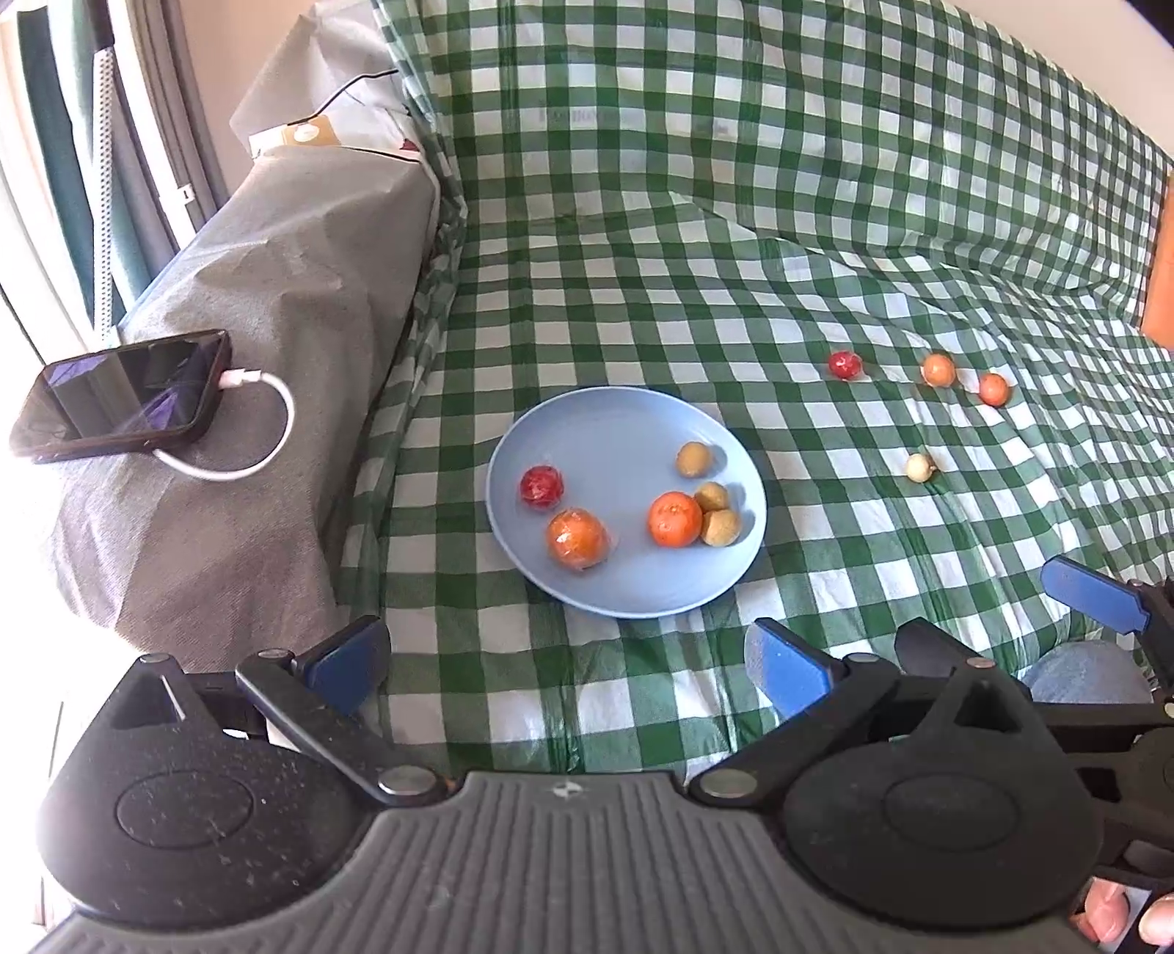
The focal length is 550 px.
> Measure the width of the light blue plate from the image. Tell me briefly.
Somewhere near 19.4 centimeters.
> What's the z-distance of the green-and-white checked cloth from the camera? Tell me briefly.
The green-and-white checked cloth sits about 60.3 centimeters away.
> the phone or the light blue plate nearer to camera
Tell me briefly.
The phone, I think.
